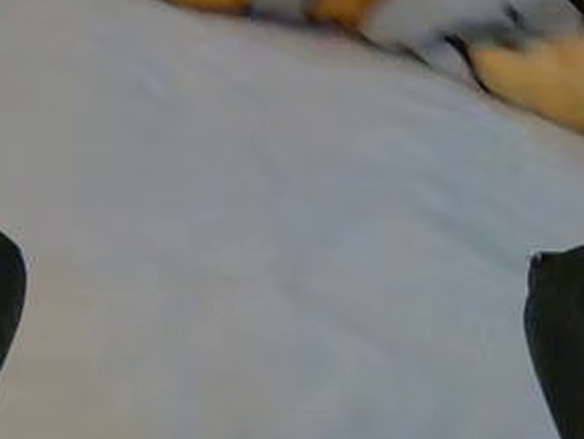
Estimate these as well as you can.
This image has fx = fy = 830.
Am I right that the spot at pixel column 241, row 174 is closer to the camera than the spot at pixel column 247, row 427, or not? True or false?
False
depth of the spot at pixel column 150, row 371
Tell me briefly.
Somewhere near 12.9 inches.
Has the spot at pixel column 399, row 197 got more than 10 inches of space between it and the camera? True or false?
True
Please tell me the depth of the spot at pixel column 461, row 264 as seen from the camera. Tell me briefly.
I'd say 14.9 inches.
please estimate depth for the spot at pixel column 463, row 158
Tell me briefly.
Around 17.1 inches.
what's the real distance the spot at pixel column 399, row 197 to the spot at pixel column 241, row 174
Tell me briefly.
I get 3.1 inches.
Give me the depth of the spot at pixel column 269, row 241. Tell me briefly.
Roughly 15.2 inches from the viewpoint.
